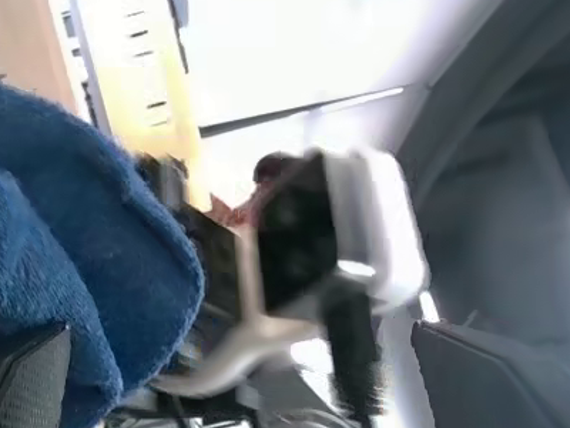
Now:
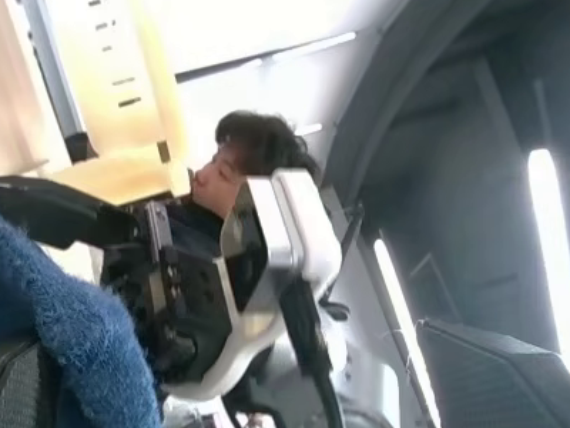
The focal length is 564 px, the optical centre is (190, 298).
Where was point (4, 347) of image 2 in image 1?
on the gripper
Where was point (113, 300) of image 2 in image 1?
moved
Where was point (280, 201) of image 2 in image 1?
moved
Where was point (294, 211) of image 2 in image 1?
moved
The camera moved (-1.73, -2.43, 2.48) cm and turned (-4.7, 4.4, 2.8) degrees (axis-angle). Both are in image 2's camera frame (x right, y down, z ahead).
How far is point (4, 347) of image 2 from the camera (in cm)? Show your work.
Same point in image 1: it moves with the camera, so can't triangulate
Estimated depth ≈ 8.3 cm
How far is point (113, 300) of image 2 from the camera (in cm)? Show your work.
Same point in image 1: it moved, so can't triangulate
Estimated depth ≈ 10.0 cm
